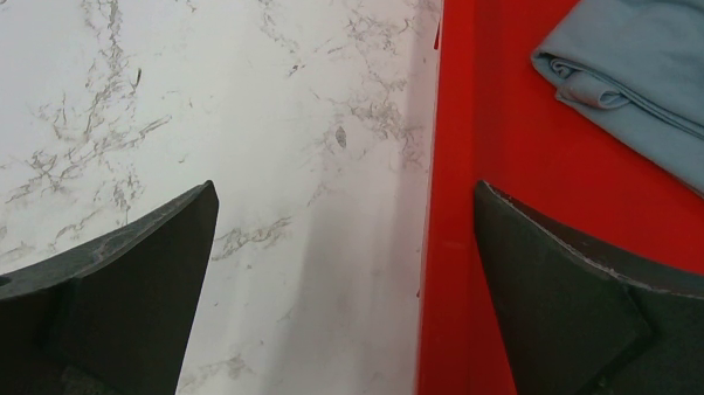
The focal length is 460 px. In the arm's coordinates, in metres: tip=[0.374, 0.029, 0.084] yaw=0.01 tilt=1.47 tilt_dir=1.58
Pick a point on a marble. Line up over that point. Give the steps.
Marble: at (195, 16)
Going straight down, the gripper lands at: (339, 272)
Offset right in the image: about -0.094 m
Offset up in the image: about 0.164 m
Image right, in the arm's axes = (cos(yaw), sin(yaw)) = (cos(0.01), sin(0.01)) = (1.000, 0.010)
Image up, in the arm's axes = (-sin(yaw), cos(yaw)) = (-0.010, 1.000)
Move = offset right * image right + offset up * image up = -0.094 * (1.000, 0.010) + 0.164 * (-0.010, 1.000) = (-0.096, 0.163) m
New position = tip + move = (0.374, 0.029) + (-0.096, 0.163) = (0.278, 0.192) m
Length of the move = sqrt((-0.096)^2 + 0.163^2) = 0.189 m
Lined up to begin with (within 0.02 m)? 0.189 >= 0.02, so no
